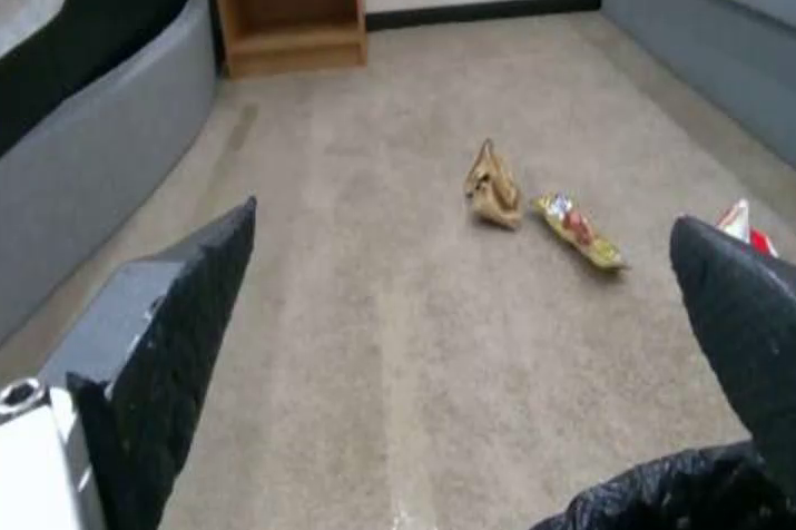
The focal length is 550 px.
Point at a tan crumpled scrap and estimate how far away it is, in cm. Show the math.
Position in the image: (492, 186)
Edges: (474, 161), (511, 228)
Apparent span = sqrt((511 - 474)**2 + (228 - 161)**2) = 77 px
Actual span ~ 13.2 cm
Depth = focal length * actual span / apparent span = 550 * 13.2 / 77 = 94.3 cm
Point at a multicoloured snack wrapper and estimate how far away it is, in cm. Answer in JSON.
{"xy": [580, 232], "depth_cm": 86.2}
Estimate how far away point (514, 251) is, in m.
0.863
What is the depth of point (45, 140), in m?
0.810
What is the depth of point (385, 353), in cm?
70.8
